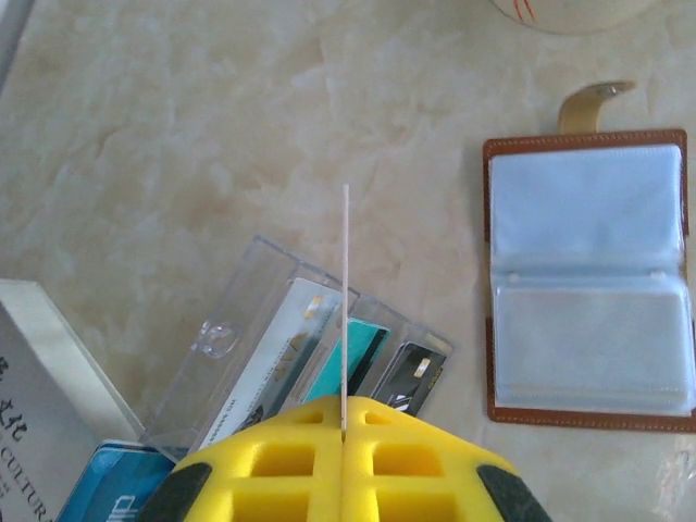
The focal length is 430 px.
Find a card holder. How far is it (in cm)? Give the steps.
Pixel: (591, 326)
Edges: (586, 88), (592, 427)
Span in the image = sqrt((592 - 586)**2 + (427 - 88)**2) = 339 px
Physical span ~ 17.4 cm
Distance from the camera = focal length * physical span / span in the image = 430 * 17.4 / 339 = 22.1 cm
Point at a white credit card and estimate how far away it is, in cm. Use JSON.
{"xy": [310, 303], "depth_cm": 19.2}
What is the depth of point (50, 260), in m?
0.320
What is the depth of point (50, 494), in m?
0.252
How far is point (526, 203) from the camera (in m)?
0.235
